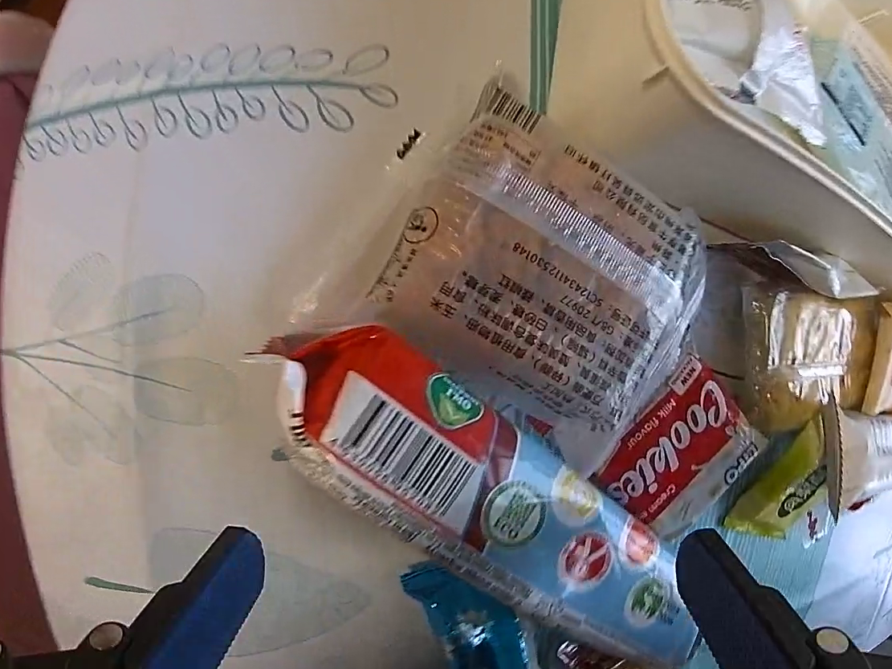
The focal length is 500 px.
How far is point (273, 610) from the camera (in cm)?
16.7
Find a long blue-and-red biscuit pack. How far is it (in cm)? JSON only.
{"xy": [380, 426], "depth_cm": 10.5}
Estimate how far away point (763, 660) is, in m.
0.07
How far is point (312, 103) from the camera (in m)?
0.14
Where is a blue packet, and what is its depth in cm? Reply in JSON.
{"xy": [488, 647], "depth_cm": 16.7}
